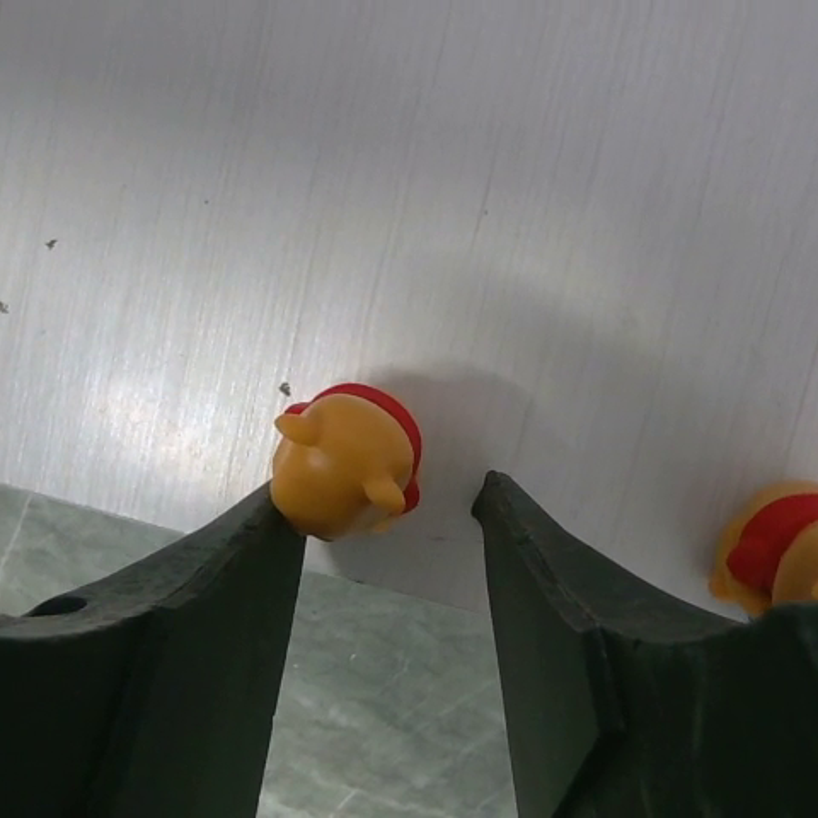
Figure out the distance from the fingertips to the tiny orange bear at pixel (801, 544).
A) 80 mm
B) 122 mm
A) 80 mm
